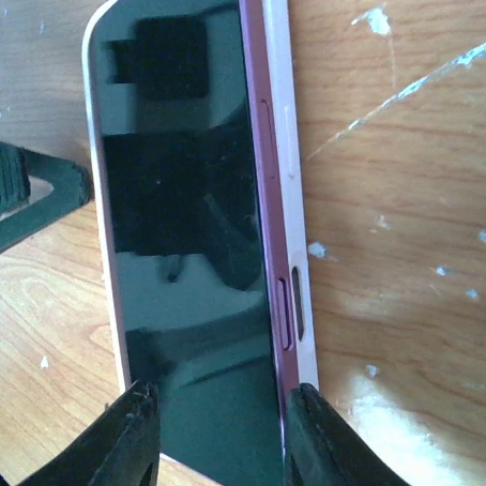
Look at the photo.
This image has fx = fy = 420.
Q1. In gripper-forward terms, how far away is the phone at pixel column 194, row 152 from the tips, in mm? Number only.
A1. 40

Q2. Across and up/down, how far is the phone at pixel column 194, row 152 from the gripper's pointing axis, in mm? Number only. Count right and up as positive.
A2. (-8, 46)

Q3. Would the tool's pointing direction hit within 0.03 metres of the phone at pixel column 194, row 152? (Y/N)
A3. N

